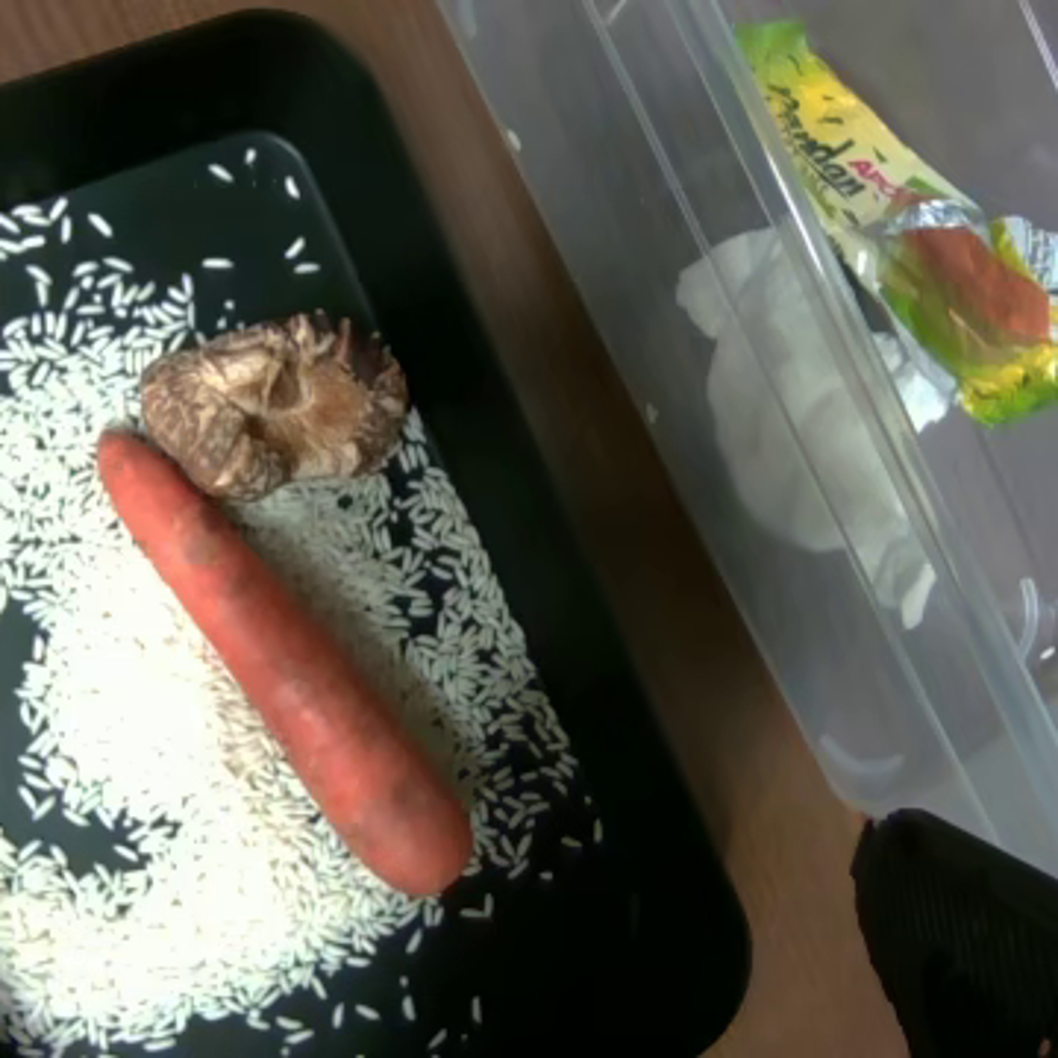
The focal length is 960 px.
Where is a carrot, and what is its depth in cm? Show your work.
Location: (389, 803)
Opposite edges: (105, 434), (449, 882)
Size in pixels = √((449 − 105)² + (882 − 434)²) = 565 px
Actual size ≈ 13.5 cm
Distance from the camera = focal length × actual size ÷ size in pixels = 960 × 13.5 ÷ 565 = 22.9 cm
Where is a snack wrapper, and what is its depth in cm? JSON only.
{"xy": [997, 289], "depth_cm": 23.0}
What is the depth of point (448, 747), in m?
0.260
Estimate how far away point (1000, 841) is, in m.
0.231
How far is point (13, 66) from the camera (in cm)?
23.5
